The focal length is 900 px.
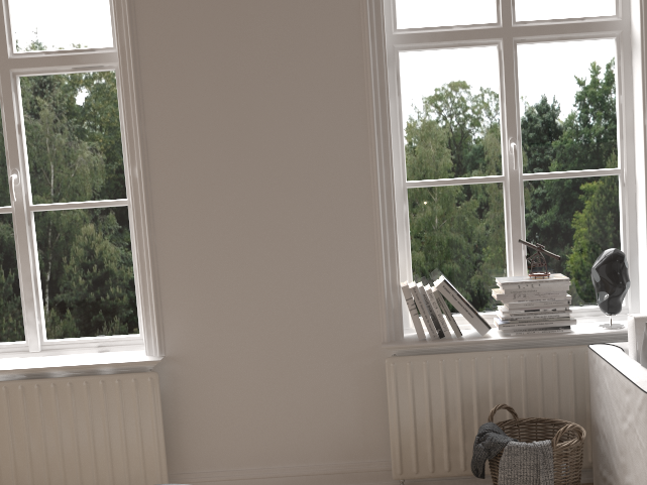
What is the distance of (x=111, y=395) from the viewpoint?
3.80 meters

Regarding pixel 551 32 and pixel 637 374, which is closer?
pixel 637 374

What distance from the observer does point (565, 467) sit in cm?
333

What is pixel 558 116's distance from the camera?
3883 millimetres

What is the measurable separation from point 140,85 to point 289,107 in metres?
0.62

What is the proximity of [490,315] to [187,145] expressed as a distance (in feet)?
4.94

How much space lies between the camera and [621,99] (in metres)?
3.85

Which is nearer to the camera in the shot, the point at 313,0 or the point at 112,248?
the point at 313,0

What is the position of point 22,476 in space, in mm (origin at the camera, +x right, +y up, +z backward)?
(-1271, -993, -3843)

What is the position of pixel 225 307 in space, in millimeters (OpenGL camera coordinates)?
(-413, -275, -3818)

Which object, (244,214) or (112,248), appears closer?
(244,214)

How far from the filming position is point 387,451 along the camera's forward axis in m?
3.83

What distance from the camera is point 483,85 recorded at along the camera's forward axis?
3.89m

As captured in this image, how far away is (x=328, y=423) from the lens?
12.6ft

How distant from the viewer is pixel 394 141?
3.90 meters

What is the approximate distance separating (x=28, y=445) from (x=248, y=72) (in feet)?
5.97

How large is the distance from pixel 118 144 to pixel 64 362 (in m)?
0.97

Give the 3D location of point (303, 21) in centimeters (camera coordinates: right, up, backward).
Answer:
(-8, 90, -371)

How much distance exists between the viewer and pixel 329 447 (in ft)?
12.6

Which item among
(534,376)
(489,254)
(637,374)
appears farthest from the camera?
(489,254)

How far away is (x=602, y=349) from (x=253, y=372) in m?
1.45

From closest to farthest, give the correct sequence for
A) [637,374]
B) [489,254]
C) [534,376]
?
[637,374]
[534,376]
[489,254]

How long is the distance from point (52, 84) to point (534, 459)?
257cm
